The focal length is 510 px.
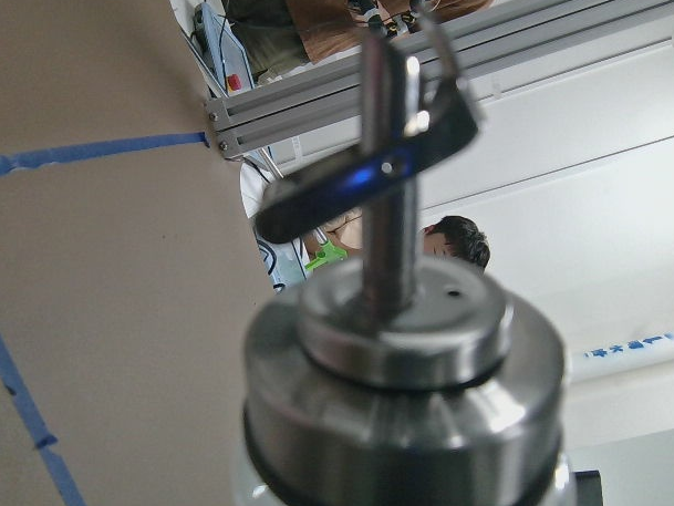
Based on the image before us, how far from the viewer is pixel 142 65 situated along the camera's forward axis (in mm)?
448

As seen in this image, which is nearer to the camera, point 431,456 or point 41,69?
point 431,456

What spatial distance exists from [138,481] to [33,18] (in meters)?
0.288

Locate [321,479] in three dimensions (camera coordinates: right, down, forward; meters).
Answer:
(-0.004, 0.053, 0.120)

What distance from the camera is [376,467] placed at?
11.3 cm

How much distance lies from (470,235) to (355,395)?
1.428 metres

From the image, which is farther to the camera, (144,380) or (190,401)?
(190,401)

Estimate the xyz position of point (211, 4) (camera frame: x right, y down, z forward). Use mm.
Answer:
(-271, -537, 1103)

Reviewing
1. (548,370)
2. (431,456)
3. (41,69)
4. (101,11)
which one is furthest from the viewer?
(101,11)

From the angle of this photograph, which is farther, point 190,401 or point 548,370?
point 190,401

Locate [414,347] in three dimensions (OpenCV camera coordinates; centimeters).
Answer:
(1.8, 2.2, 12.0)

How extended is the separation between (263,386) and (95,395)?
191 mm

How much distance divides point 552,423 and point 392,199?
6.8cm

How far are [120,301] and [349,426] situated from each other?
250mm

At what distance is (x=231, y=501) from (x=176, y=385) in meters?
0.107

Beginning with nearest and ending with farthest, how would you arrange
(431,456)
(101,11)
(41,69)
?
(431,456) < (41,69) < (101,11)

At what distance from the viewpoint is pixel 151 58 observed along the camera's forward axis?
1.543ft

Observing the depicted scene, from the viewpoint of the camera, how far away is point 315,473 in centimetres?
12.0

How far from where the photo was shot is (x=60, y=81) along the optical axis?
32.5 cm

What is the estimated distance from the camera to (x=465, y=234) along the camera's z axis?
149.8 cm

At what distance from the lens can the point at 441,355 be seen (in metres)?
0.120

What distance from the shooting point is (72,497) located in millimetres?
244

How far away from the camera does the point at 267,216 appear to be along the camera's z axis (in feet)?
0.434
